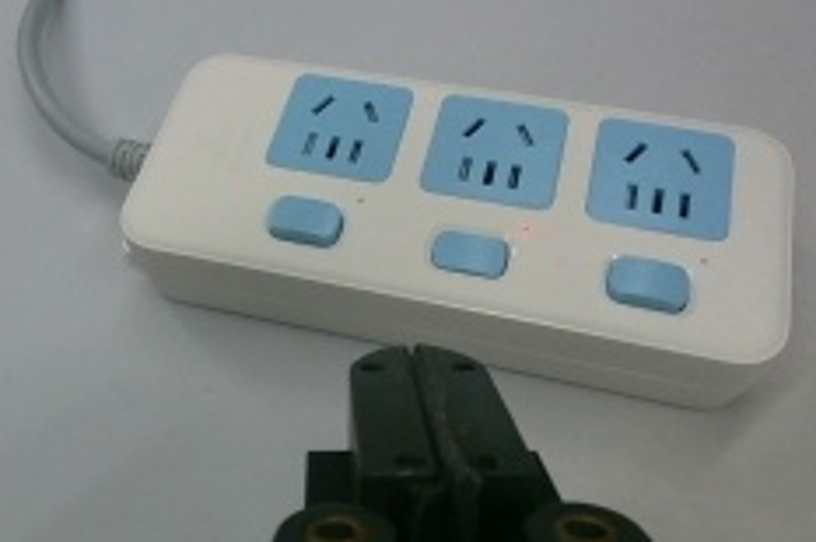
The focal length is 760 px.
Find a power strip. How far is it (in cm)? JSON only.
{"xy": [467, 218], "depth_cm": 18.8}
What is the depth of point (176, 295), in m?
0.212
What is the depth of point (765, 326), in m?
0.171
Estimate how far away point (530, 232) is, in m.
0.185
